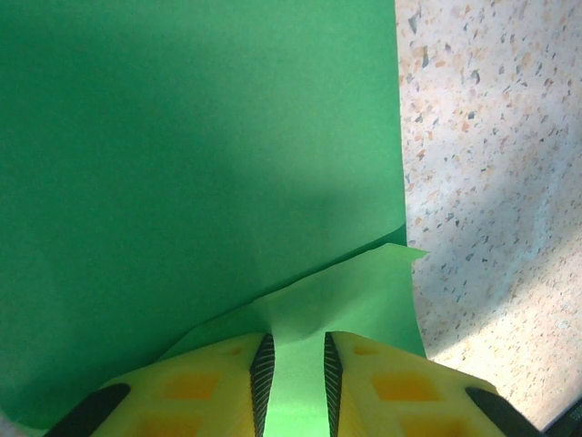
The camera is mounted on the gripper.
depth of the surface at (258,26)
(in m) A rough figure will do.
0.06 m.
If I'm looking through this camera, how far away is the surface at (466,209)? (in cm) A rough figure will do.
12 cm.
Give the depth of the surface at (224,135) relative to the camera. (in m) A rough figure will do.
0.07 m.
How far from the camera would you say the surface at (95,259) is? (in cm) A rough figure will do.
6 cm.
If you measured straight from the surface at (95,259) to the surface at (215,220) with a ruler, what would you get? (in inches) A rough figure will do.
1 in.
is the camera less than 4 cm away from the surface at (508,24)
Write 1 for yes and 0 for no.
0
